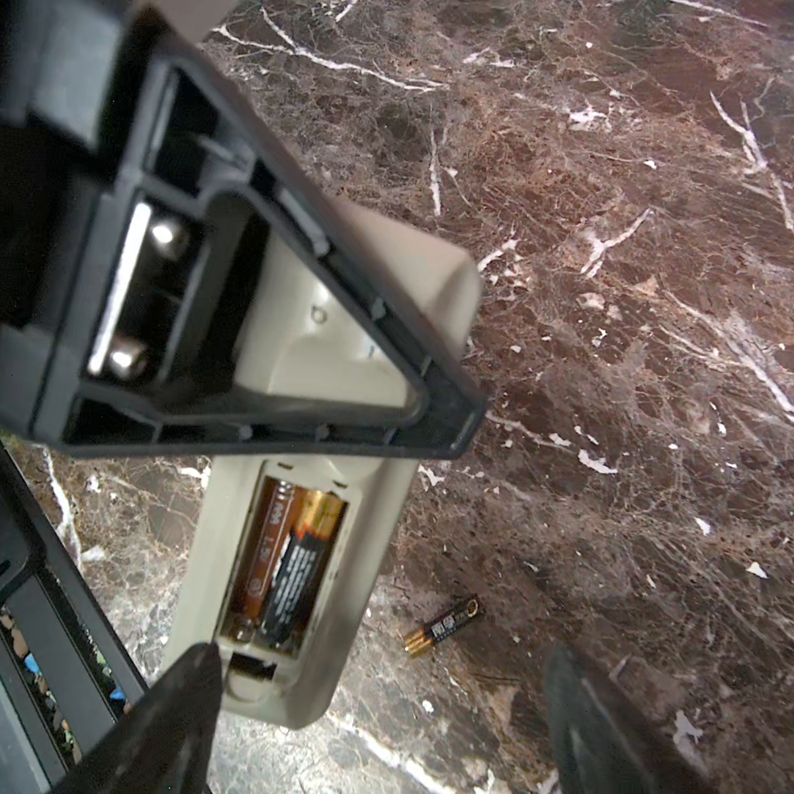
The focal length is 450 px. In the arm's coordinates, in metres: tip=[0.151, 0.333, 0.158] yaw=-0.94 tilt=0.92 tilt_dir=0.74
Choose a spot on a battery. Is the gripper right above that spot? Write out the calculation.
Battery: pixel (466, 610)
Spot straight below the gripper: (417, 651)
Error right in the image ≈ 0.025 m
Error up in the image ≈ 0.016 m
Image right, in the arm's axes = (cos(yaw), sin(yaw)) = (cos(-0.94), sin(-0.94)) = (0.590, -0.808)
Image up, in the arm's axes = (-sin(yaw), cos(yaw)) = (0.808, 0.590)
Move = error right × image right + error up × image up = 0.025 × (0.590, -0.808) + 0.016 × (0.808, 0.590) = (0.028, -0.011) m
Goal = tip + move = (0.151, 0.333) + (0.028, -0.011) = (0.179, 0.322) m
Length of the move = √(0.028² + (-0.011)²) = 0.030 m
Lined up (within 0.02 m)? 0.030 ≥ 0.02, so no
